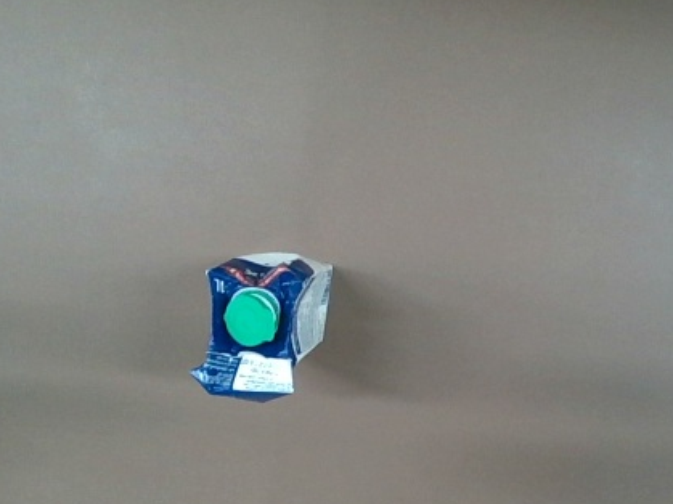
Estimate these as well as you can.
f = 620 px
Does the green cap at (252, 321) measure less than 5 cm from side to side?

Yes

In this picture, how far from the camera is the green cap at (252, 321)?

Approx. 35.9 cm

